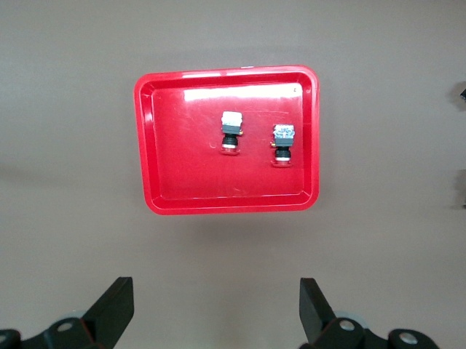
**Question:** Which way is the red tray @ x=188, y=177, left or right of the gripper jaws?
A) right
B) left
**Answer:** B)

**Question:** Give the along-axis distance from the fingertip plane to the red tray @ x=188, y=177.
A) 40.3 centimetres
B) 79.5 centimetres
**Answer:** A)

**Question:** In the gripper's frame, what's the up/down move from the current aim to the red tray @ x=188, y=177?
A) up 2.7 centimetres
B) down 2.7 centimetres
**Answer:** A)

